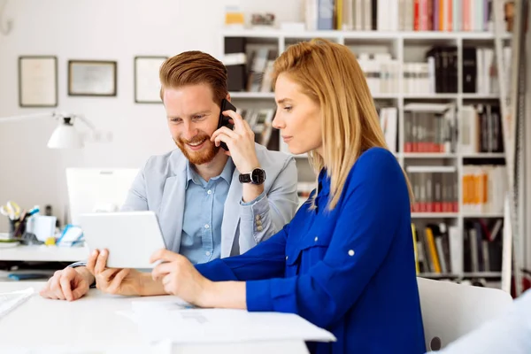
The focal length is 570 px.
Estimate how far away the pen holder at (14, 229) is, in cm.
298.5
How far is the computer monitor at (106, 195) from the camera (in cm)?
284.8
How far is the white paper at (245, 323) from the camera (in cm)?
98.3
